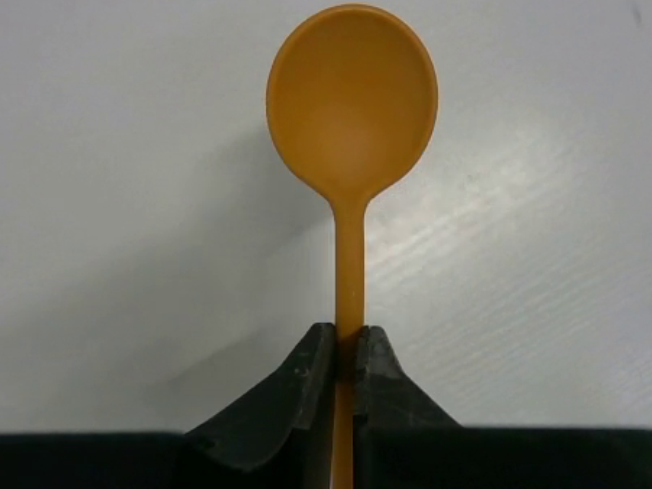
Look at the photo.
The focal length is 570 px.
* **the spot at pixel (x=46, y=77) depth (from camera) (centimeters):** 19.6
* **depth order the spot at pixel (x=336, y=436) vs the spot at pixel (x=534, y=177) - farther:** spot at pixel (x=534, y=177)
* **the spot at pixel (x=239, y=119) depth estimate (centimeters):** 19.7
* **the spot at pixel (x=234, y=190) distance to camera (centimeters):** 19.6
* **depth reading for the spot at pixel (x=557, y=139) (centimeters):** 19.9
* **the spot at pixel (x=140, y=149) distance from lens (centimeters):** 19.6
